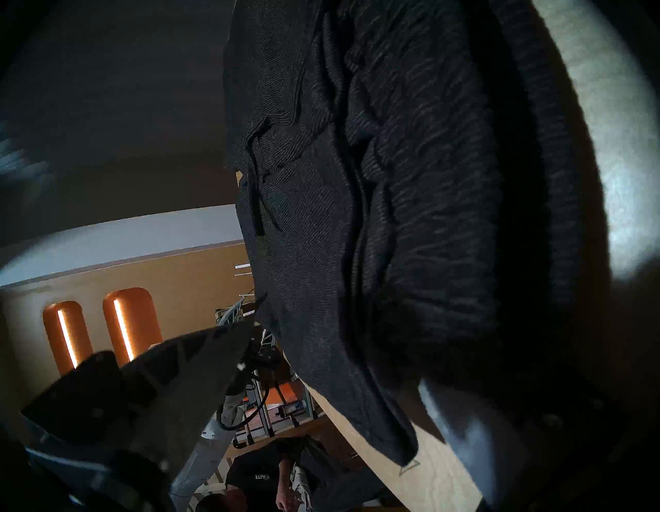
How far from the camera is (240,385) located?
41.2cm

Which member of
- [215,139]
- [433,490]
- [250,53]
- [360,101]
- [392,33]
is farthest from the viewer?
[215,139]

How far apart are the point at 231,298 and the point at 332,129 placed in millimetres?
2081

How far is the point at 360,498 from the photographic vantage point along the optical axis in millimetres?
959

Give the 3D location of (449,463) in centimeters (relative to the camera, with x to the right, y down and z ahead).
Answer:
(5.7, 9.7, 9.9)

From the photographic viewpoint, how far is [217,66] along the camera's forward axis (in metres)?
1.03

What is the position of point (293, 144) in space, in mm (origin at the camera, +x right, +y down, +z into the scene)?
(-20, -65, 146)

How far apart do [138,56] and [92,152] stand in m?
1.11

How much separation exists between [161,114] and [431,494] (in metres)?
1.84

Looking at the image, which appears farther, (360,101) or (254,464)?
(254,464)

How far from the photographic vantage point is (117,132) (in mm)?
1341

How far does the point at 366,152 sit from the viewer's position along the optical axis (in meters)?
0.10

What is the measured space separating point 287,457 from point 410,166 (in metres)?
1.68

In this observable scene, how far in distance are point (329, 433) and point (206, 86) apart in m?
2.12

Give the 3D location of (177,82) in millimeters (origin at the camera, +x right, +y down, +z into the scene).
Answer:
(-732, -845, 1077)

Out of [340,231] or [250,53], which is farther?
[250,53]

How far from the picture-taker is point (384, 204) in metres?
0.09

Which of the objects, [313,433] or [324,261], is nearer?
[324,261]

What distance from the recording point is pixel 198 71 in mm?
1041

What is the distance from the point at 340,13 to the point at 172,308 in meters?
2.20

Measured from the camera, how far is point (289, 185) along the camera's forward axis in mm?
161

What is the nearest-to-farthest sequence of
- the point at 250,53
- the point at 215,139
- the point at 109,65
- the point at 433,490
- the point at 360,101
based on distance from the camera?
the point at 360,101 → the point at 433,490 → the point at 250,53 → the point at 109,65 → the point at 215,139

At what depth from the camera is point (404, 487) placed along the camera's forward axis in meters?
0.14
